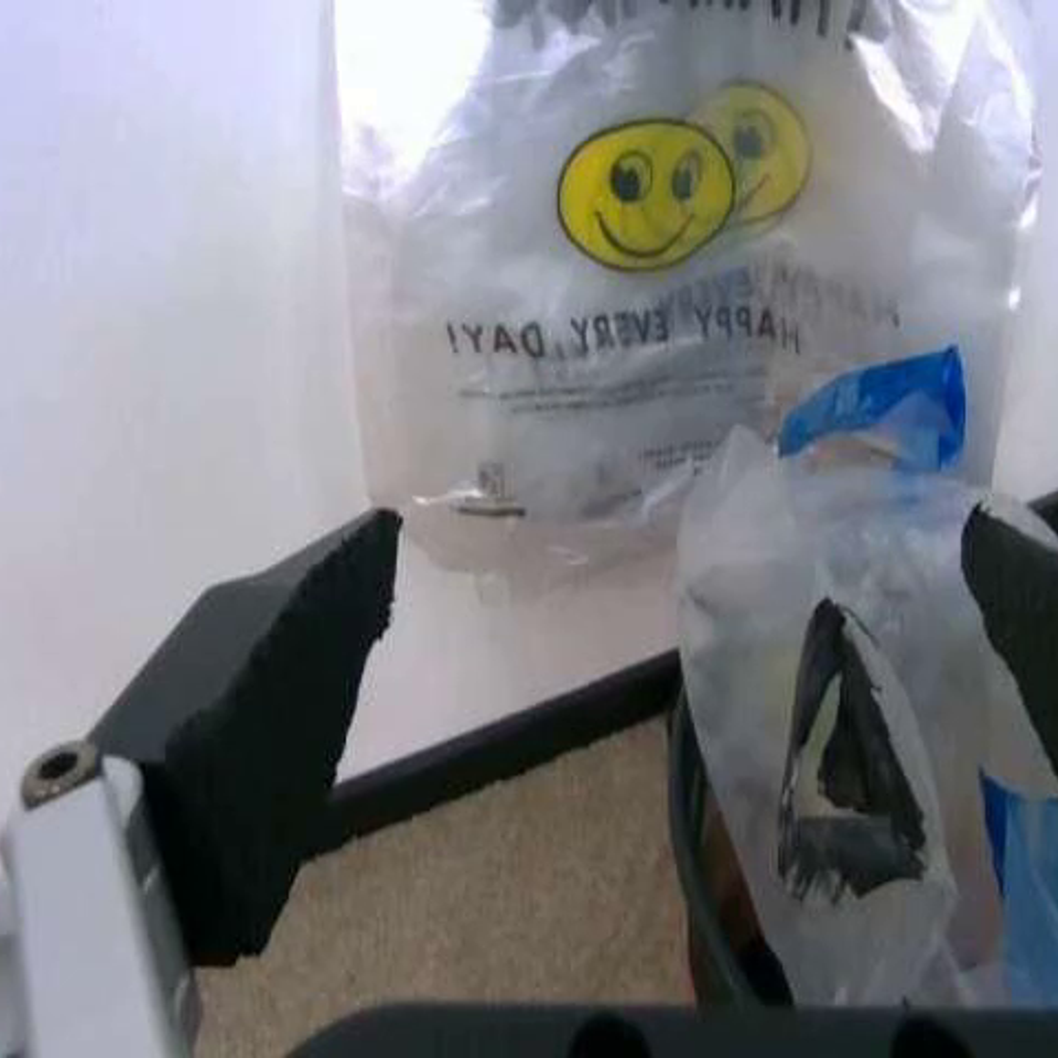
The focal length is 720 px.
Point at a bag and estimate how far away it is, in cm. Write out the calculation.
Location: (640, 219)
Endpoints: (351, 288), (1010, 288)
Apparent size = 1010 - 351 = 659 px
Physical size ~ 32.7 cm
Distance from the camera = focal length * physical size / apparent size = 720 * 32.7 / 659 = 35.7 cm
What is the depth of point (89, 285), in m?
0.34
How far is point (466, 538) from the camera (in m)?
0.41
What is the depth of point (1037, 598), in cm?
10.3
